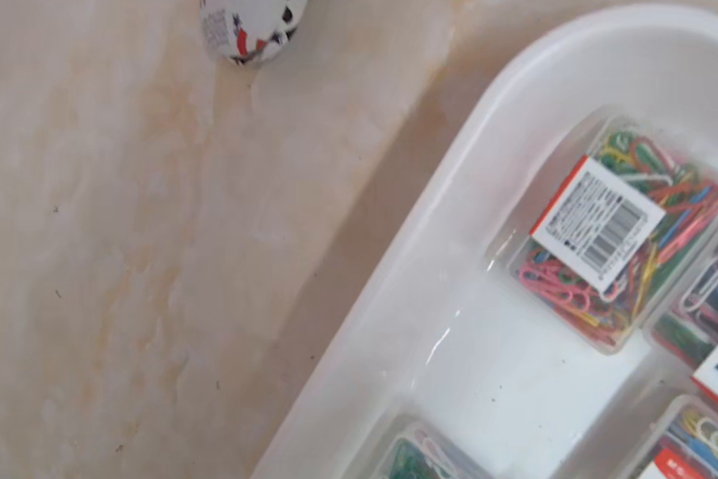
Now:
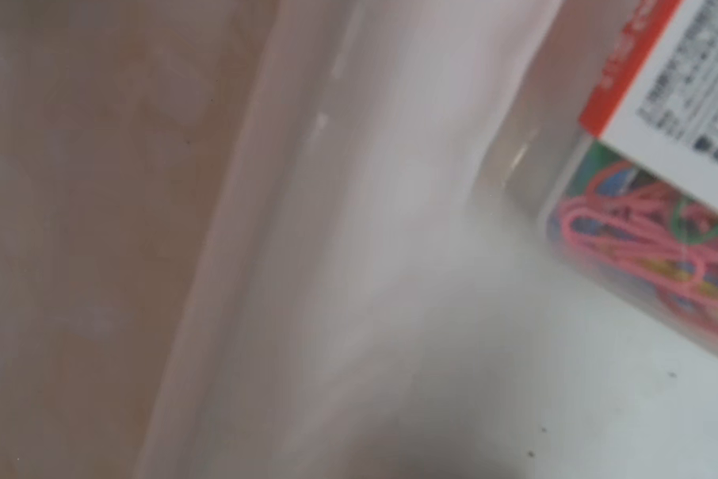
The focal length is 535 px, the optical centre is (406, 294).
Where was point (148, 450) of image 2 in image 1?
[273, 319]
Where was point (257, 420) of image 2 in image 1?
[345, 311]
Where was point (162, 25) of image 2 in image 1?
[363, 104]
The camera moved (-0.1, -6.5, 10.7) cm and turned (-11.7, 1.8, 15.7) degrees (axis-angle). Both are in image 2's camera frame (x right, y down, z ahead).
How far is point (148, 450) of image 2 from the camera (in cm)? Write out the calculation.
In image 1: (273, 319)
Lens distortion: small, but non-square pixels can throw off triangulation
Depth by eye ≈ 15.4 cm
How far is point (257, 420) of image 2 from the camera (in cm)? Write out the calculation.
In image 1: (345, 311)
Lens distortion: small, but non-square pixels can throw off triangulation
Depth by eye ≈ 13.9 cm
